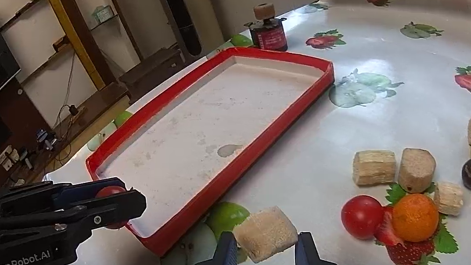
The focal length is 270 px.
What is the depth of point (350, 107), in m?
0.298
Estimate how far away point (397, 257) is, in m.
0.176
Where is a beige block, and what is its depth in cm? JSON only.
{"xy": [372, 166], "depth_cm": 21.0}
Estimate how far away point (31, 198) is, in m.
0.144
